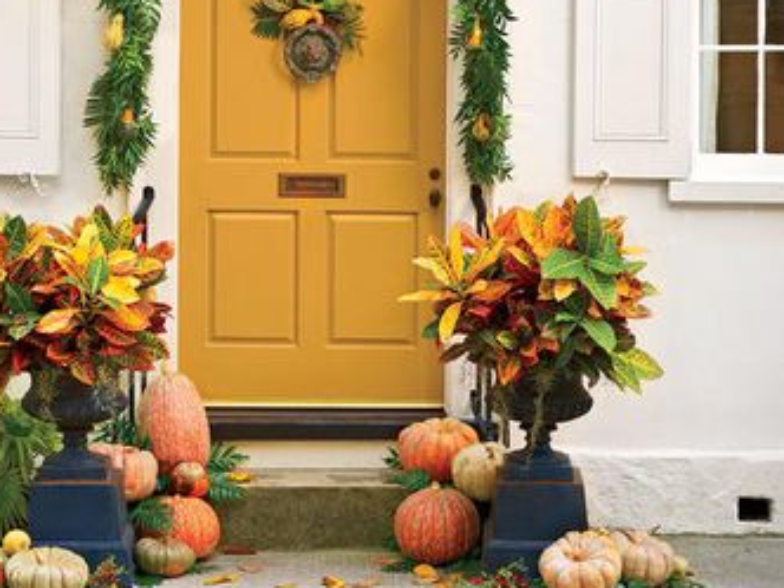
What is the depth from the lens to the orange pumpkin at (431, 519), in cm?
813.3
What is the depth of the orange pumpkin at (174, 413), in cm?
850.0
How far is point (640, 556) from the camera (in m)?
7.89
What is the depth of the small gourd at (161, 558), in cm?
807.8
